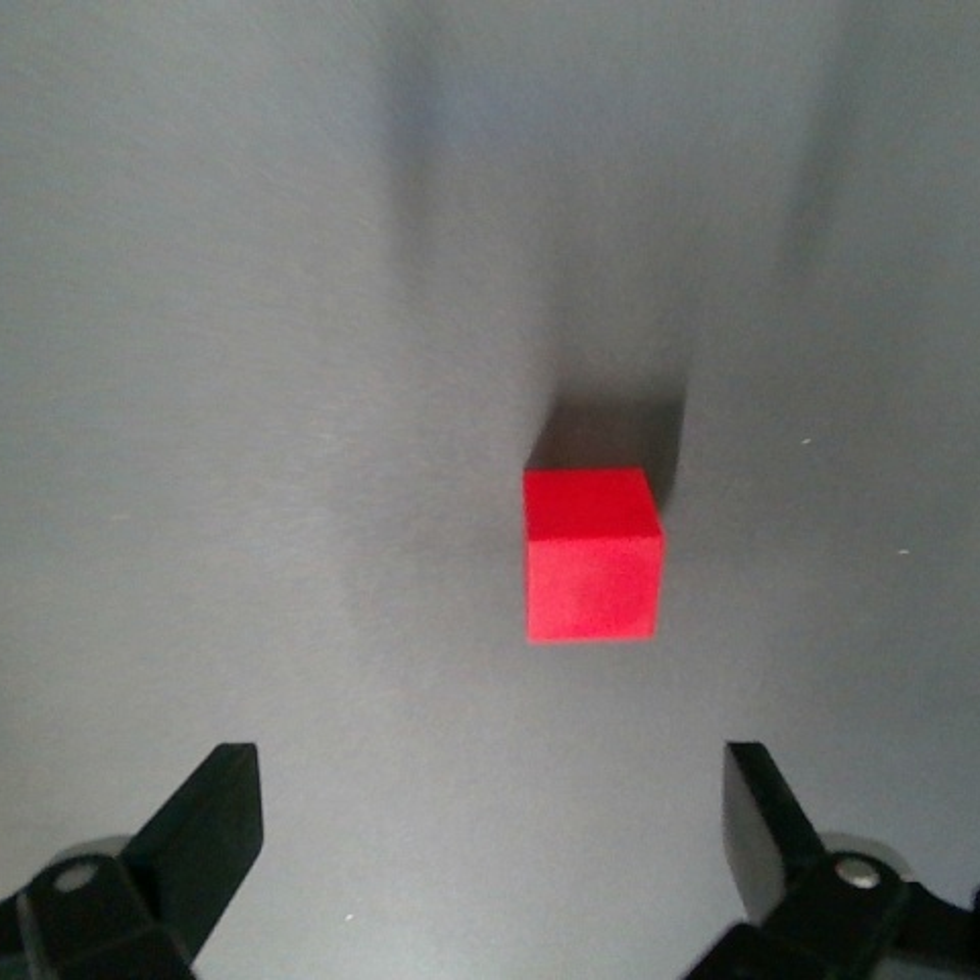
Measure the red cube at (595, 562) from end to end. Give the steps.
Real size ≈ 4.7 cm
Endpoints: (593, 471), (597, 638)
Size in pixels = √((597 - 593)² + (638 - 471)²) = 167 px
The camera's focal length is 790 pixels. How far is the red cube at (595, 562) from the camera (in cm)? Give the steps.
Depth = focal length · real size / size in pixels = 790 · 4.7 / 167 = 22.2 cm
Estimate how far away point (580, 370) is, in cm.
21.2
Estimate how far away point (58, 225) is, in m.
0.19
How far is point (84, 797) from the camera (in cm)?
30.5
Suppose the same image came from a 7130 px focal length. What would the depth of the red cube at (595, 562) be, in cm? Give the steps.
Depth = focal length · real size / size in pixels = 7130 · 4.7 / 167 = 200.7 cm
